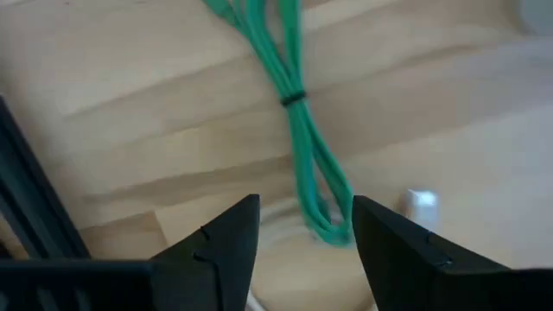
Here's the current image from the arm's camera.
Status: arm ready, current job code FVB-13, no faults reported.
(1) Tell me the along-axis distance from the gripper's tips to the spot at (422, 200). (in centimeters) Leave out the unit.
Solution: 7.5
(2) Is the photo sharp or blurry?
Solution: Somewhat blurry
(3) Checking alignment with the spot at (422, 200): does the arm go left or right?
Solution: right
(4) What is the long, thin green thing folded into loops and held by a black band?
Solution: A green cable or cord
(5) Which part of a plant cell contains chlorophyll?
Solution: The chloroplast
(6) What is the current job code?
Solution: FVB-13
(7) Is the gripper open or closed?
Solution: Open
